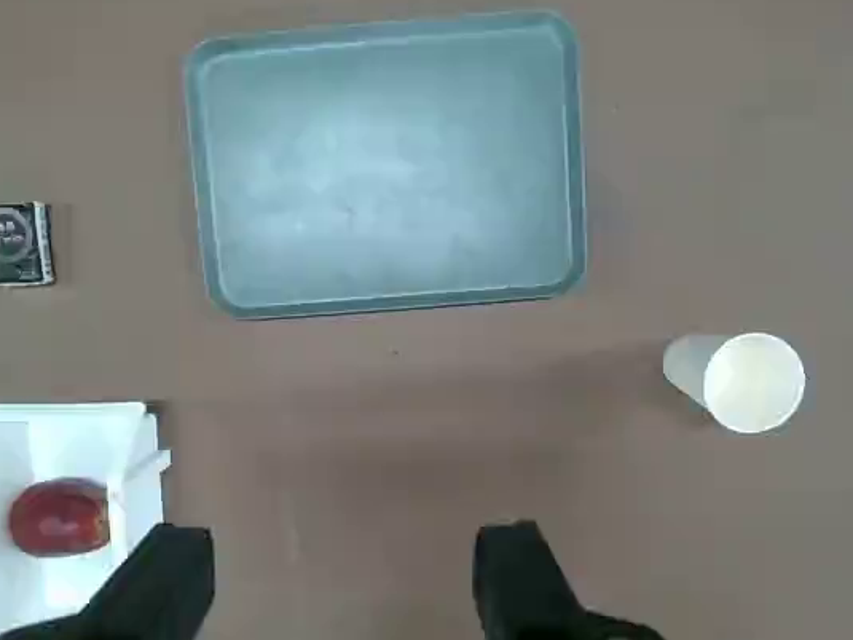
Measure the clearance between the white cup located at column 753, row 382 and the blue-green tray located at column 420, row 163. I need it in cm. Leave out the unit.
9.9
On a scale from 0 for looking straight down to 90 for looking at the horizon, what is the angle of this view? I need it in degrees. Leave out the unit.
6
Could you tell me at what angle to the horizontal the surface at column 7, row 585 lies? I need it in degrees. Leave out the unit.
85
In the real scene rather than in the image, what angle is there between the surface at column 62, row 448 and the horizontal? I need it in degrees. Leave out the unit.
1
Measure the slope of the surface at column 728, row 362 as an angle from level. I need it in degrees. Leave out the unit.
10
